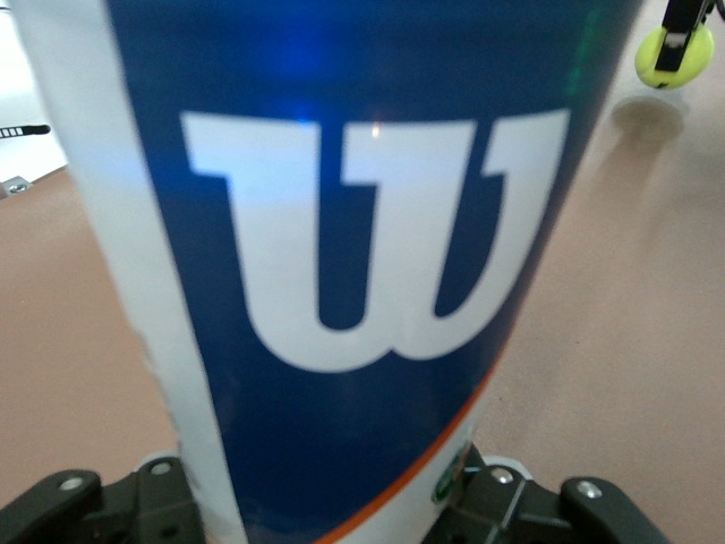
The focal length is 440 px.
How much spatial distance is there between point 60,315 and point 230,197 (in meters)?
0.273

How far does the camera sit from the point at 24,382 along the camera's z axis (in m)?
0.229

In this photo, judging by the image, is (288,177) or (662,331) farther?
(662,331)

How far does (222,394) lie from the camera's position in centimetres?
6.1

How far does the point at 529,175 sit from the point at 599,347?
0.234 meters

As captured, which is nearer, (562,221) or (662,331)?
(662,331)

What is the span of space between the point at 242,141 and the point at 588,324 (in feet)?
0.871

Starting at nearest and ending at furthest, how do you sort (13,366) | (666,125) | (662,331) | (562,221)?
(13,366), (662,331), (562,221), (666,125)

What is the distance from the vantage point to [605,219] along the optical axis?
33.2 centimetres

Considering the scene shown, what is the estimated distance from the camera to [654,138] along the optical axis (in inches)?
16.42

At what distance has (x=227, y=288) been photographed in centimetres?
5.1

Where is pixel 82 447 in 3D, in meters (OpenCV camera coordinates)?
(-0.135, 0.081, 0.206)

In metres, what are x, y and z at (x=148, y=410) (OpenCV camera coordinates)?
(-0.109, 0.067, 0.220)

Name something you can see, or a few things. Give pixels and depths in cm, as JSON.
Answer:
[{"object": "held ball", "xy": [699, 52], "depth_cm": 43.0}]

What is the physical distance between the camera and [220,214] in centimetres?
4.7

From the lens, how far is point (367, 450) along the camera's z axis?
68 mm

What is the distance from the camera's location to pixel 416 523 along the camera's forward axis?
3.69 inches

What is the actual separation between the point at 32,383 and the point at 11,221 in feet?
0.508
